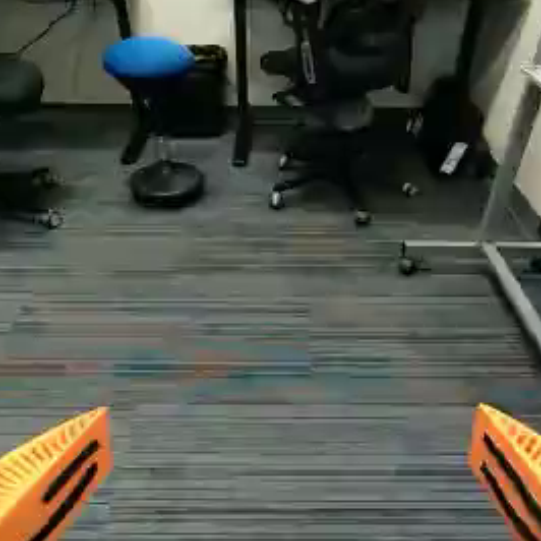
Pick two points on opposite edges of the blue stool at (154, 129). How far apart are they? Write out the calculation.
Real size ≈ 60.3 cm
Opposite edges: (147, 38), (161, 206)
Apparent size = sqrt((161 - 147)^2 + (206 - 38)^2) = 169 px
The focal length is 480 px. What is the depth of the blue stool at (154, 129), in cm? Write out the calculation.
Depth = focal length * real size / apparent size = 480 * 60.3 / 169 = 171.3 cm
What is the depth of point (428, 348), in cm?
141.1
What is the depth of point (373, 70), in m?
1.698
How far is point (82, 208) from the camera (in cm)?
202.7
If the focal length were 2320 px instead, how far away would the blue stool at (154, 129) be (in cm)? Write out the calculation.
Depth = focal length * real size / apparent size = 2320 * 60.3 / 169 = 827.8 cm
